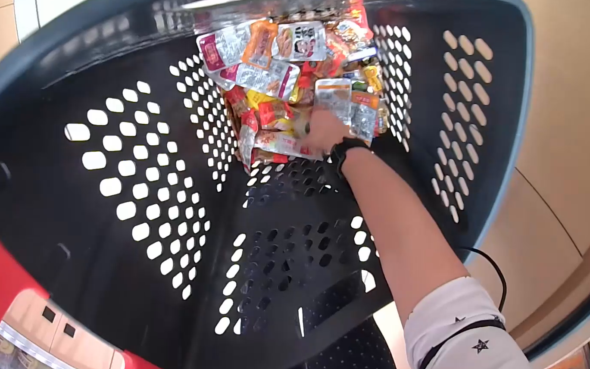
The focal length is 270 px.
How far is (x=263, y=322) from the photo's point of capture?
328mm

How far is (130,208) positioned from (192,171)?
0.497ft

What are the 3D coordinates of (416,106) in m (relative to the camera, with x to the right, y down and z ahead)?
(0.212, -0.136, 0.415)

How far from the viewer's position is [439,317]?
0.161 metres

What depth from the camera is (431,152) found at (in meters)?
0.394

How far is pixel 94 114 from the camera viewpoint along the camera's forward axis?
19.5cm

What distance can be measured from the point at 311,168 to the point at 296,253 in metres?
0.220

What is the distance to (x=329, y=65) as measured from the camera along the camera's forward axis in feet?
1.597

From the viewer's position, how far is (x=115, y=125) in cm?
22.0

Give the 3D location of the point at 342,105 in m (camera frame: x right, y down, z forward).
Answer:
(0.102, -0.167, 0.540)

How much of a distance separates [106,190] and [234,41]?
13.30 inches

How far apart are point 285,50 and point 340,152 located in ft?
0.717

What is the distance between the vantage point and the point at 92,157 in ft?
0.620

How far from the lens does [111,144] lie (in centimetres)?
21.2

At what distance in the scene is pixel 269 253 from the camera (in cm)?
41.3

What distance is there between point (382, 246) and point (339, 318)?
0.127 meters

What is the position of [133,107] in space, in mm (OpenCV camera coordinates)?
(-180, -89, 250)

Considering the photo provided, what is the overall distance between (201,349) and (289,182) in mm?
354
